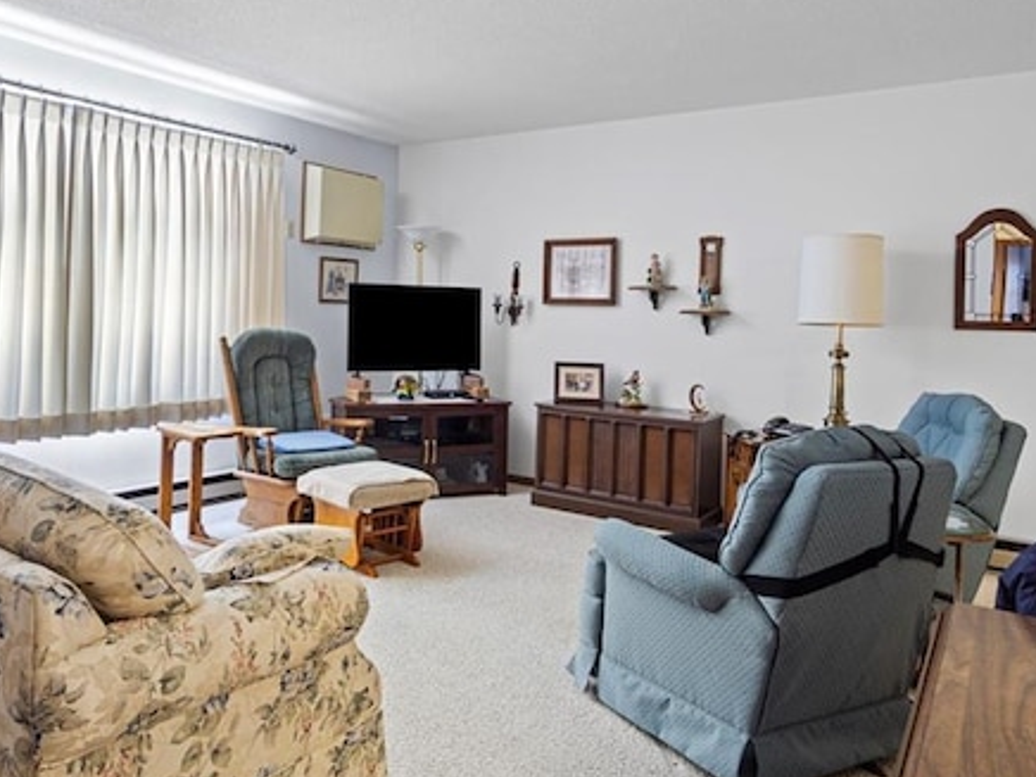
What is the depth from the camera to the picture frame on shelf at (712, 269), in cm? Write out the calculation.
Edge pixels: (712, 234), (709, 297)
True size parallel to the image plane ≈ 38.9 cm
Size in the image = √((712 − 709)² + (297 − 234)²) = 63 px
Focal length ≈ 830 px
Distance = focal length × true size ÷ size in the image = 830 × 38.9 ÷ 63 = 512.5 cm
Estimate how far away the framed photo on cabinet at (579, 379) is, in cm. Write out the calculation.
Edge pixels: (553, 382), (604, 382)
True size parallel to the image plane ≈ 33.5 cm
Size in the image = 604 − 553 = 51 px
Distance = focal length × true size ÷ size in the image = 830 × 33.5 ÷ 51 = 545.2 cm
